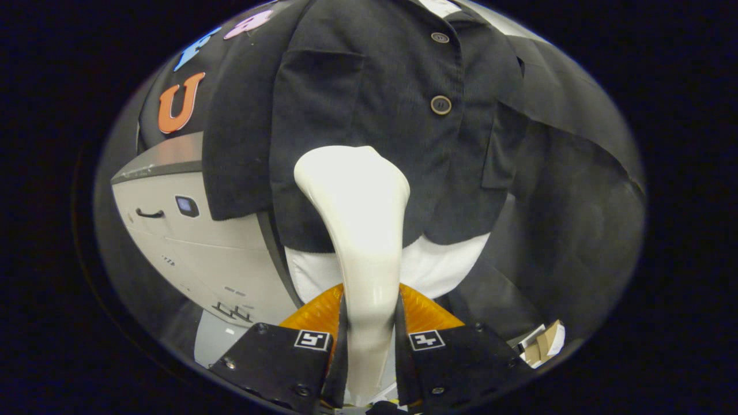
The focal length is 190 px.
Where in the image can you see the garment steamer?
(357, 230)

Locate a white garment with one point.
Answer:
(444, 265)

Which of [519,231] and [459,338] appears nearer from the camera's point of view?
[459,338]

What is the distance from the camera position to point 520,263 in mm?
593

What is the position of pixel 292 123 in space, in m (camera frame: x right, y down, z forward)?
(-0.079, -0.095, 0.147)

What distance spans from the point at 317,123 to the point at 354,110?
1.45 inches

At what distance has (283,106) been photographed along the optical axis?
0.136 m

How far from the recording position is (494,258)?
751 millimetres

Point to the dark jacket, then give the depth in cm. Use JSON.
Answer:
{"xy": [369, 104], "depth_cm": 14.7}

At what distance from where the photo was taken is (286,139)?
0.154 meters

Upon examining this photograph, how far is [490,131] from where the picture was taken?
196 millimetres

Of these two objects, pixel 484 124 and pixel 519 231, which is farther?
pixel 519 231

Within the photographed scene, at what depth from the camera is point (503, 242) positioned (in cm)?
71.6

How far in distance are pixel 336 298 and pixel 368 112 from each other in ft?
0.593

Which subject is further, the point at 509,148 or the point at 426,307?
the point at 509,148

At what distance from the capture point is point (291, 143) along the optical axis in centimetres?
15.5

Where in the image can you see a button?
(440,105)

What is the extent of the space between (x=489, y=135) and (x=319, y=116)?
21.6 centimetres

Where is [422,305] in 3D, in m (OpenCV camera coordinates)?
(0.031, 0.071, 0.102)

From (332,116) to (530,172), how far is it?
0.838 m

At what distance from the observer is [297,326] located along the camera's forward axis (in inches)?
2.87
